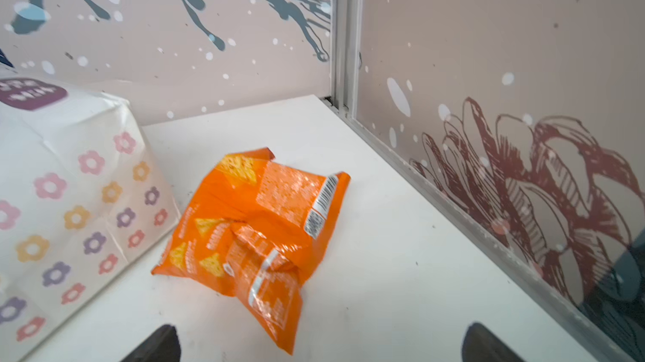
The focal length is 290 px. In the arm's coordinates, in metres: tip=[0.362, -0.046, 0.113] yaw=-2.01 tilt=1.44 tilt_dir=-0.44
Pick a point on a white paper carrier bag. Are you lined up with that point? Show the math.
White paper carrier bag: at (42, 194)
Going straight down, the gripper lands: below the image
Error right in the image ≈ -0.157 m
Error up in the image ≈ 0.081 m
Image right, in the arm's axes = (cos(yaw), sin(yaw)) = (cos(-2.01), sin(-2.01)) = (-0.425, -0.905)
Image up, in the arm's axes = (-sin(yaw), cos(yaw)) = (0.905, -0.425)
Move = error right * image right + error up * image up = -0.157 * (-0.425, -0.905) + 0.081 * (0.905, -0.425) = (0.140, 0.108) m
Target = tip + move = (0.362, -0.046) + (0.140, 0.108) = (0.502, 0.062) m
Distance to move = sqrt(0.140^2 + 0.108^2) = 0.177 m
Lined up (within 0.02 m)? 0.177 >= 0.02, so no
